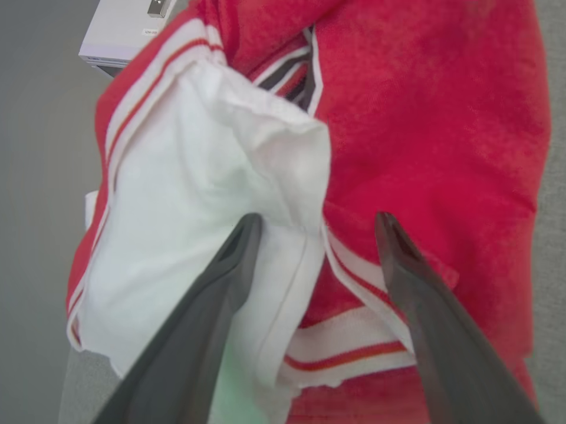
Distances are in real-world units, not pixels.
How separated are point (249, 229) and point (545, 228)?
0.120m

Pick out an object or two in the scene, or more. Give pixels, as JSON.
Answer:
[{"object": "loose white sleeve", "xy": [197, 195]}]

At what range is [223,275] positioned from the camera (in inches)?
3.05

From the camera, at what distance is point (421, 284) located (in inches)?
2.83

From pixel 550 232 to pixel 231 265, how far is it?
127 millimetres

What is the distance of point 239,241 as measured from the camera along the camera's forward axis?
0.290ft

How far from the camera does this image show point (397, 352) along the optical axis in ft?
0.308

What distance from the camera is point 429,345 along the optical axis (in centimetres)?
6.4

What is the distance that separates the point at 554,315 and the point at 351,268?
0.086 meters

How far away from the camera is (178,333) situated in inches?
2.57

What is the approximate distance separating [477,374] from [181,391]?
0.059m

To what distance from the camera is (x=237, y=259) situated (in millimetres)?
82

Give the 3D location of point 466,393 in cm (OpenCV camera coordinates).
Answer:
(3.6, 3.5, 5.3)

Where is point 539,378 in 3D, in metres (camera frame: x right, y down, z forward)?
(0.099, 0.065, 0.101)

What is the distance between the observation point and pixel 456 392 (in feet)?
0.178
